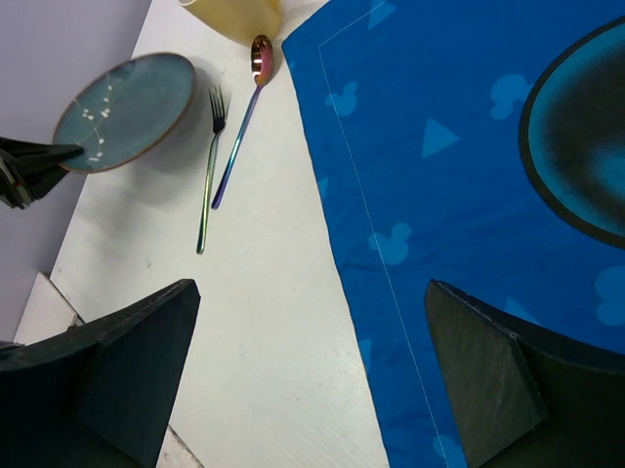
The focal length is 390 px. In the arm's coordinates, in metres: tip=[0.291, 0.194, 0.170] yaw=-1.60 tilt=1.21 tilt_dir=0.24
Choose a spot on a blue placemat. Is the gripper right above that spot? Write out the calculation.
Blue placemat: pixel (413, 88)
Spot straight below the gripper: (441, 311)
Gap right in the image: about -0.005 m
Gap up in the image: about 0.188 m
Image right, in the arm's axes = (cos(yaw), sin(yaw)) = (cos(-1.60), sin(-1.60)) = (-0.029, -1.000)
Image up, in the arm's axes = (-sin(yaw), cos(yaw)) = (1.000, -0.029)
Move = gap right * image right + gap up * image up = -0.005 * (-0.029, -1.000) + 0.188 * (1.000, -0.029) = (0.188, 0.000) m
Goal = tip + move = (0.291, 0.194) + (0.188, 0.000) = (0.479, 0.194) m
Length of the move = sqrt(0.188^2 + 0.000^2) = 0.188 m
Lined up (within 0.02 m)? 0.188 >= 0.02, so no
